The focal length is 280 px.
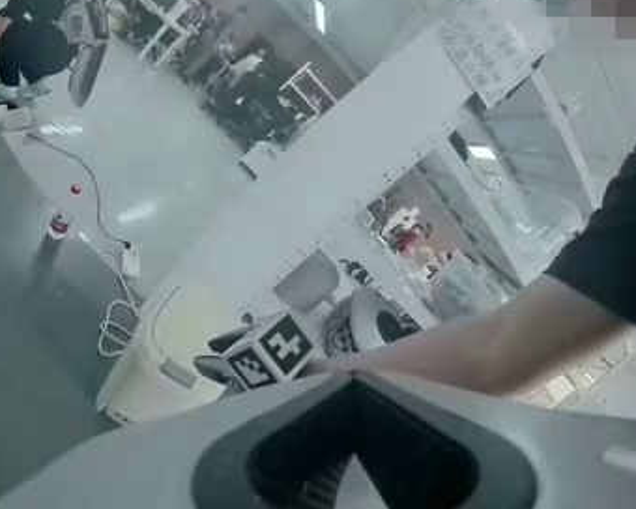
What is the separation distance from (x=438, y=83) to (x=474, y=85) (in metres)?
0.109

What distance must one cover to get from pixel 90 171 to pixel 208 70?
3708 mm

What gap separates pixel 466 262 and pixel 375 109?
3.603 ft

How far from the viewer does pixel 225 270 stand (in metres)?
0.859

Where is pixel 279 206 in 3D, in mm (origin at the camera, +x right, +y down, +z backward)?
(-108, -133, -783)

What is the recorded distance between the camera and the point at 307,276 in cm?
113.5

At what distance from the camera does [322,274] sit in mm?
1165

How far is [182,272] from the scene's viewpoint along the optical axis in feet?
2.805

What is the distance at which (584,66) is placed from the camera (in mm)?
1231

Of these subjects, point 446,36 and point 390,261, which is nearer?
point 446,36

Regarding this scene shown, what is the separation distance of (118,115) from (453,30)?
2.954 metres

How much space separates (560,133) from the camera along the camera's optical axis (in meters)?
0.778

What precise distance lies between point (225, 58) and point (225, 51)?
0.437 ft

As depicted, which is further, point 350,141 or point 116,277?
point 116,277

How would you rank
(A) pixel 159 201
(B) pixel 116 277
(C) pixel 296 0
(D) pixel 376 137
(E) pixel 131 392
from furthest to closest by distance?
(C) pixel 296 0, (A) pixel 159 201, (B) pixel 116 277, (D) pixel 376 137, (E) pixel 131 392

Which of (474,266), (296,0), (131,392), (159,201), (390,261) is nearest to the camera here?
(131,392)

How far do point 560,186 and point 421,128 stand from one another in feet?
2.997

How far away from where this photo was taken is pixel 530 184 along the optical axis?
1.309 meters

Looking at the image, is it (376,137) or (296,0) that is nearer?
(376,137)

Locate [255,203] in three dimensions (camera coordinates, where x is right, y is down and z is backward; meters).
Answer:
(-0.176, -0.143, -0.776)

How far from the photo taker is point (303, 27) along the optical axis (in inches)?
155.38

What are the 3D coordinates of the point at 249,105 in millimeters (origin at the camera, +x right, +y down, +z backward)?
(-1210, -2538, -4451)

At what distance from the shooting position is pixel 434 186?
1382mm
